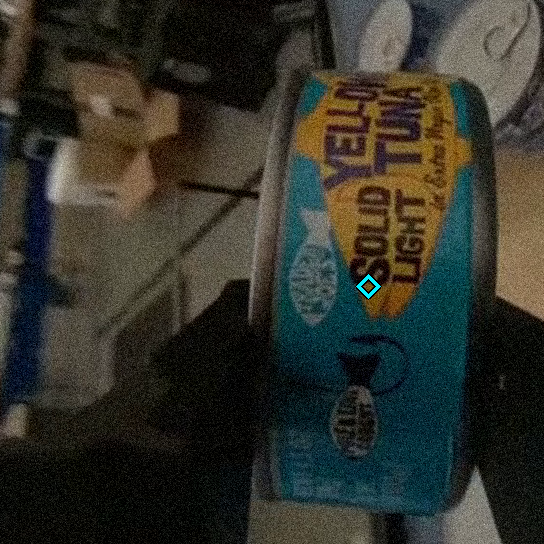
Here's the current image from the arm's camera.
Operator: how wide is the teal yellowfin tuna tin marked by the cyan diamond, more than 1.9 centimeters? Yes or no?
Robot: yes
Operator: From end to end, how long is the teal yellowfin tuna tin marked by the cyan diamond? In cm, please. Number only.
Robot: 6.9
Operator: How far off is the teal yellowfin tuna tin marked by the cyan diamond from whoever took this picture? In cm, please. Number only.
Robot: 8.6
